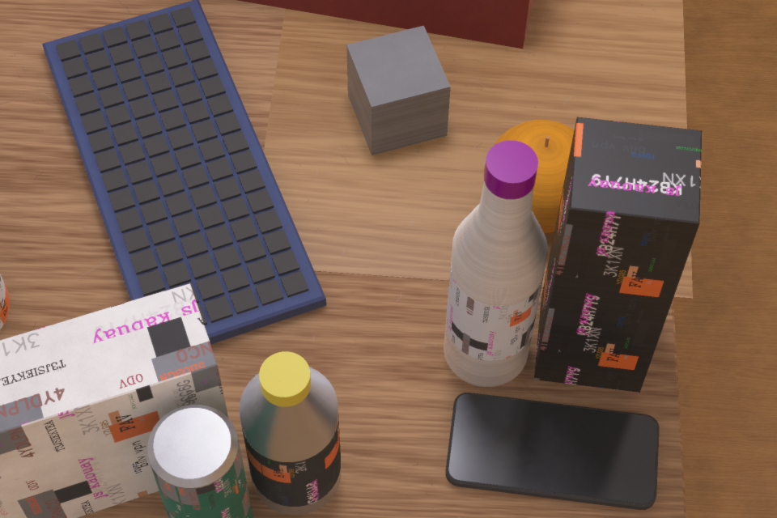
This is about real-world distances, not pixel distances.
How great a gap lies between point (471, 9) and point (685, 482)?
3.232 feet

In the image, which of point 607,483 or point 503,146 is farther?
point 607,483

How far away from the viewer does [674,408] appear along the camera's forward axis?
1007 millimetres

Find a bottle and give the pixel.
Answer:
(291, 435)

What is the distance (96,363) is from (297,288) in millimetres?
213

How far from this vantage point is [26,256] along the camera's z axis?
1.066 metres

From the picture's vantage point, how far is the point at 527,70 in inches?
45.65

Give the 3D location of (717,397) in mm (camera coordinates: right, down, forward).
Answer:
(452, 191, 1994)

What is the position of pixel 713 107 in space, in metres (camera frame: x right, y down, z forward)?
(0.504, -0.236, 2.253)

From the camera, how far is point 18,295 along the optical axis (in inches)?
41.32

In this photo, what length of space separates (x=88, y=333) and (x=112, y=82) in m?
0.324

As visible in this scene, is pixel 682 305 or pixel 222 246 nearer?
pixel 222 246

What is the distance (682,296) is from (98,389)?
0.438 metres

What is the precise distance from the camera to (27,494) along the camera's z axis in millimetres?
907

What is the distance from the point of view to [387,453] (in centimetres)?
98.7

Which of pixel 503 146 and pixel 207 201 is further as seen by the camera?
pixel 207 201

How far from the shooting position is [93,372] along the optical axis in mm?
851

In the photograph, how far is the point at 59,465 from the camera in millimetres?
890
